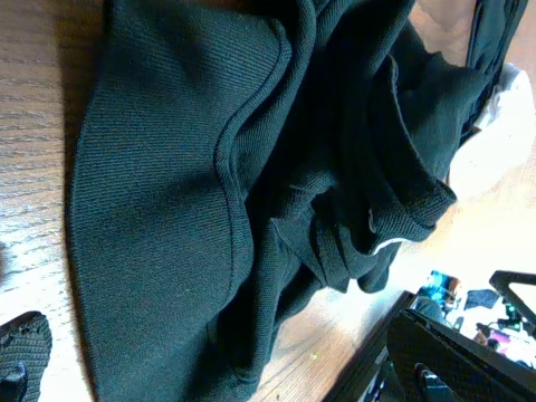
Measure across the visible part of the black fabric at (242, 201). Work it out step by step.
Real span: about 12.8 cm
Edges: (68, 201), (455, 201)
Span in pixels = 455 - 68 = 387 px
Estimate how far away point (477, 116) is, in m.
0.547
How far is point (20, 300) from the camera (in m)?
0.109
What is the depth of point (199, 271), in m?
0.140
